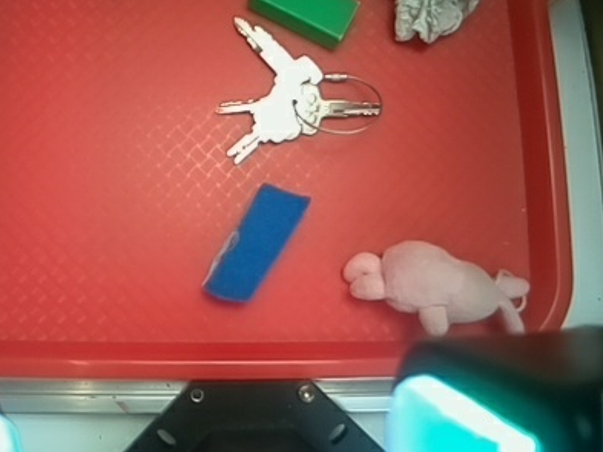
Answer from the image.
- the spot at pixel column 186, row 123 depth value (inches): 11.3
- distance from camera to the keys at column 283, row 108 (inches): 11.6
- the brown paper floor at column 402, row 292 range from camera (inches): Not in this picture
